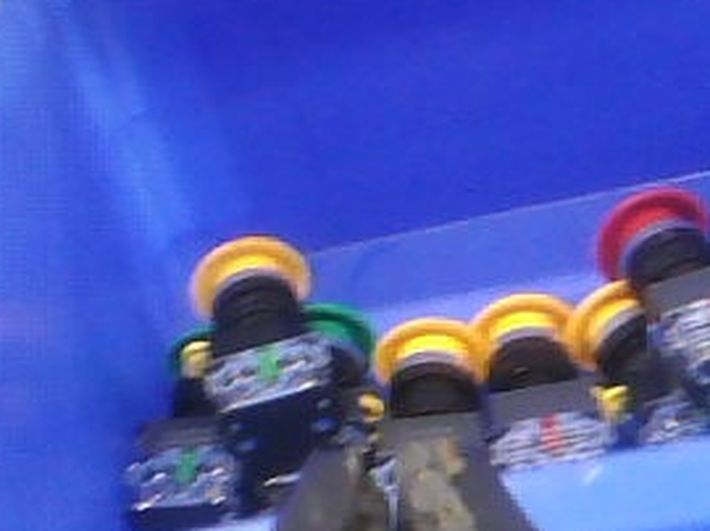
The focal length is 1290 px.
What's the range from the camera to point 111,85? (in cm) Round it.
47 centimeters
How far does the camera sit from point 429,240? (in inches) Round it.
20 inches
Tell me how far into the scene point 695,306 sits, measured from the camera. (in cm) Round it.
37 centimeters
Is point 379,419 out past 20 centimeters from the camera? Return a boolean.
true
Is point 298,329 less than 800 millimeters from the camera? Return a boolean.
true
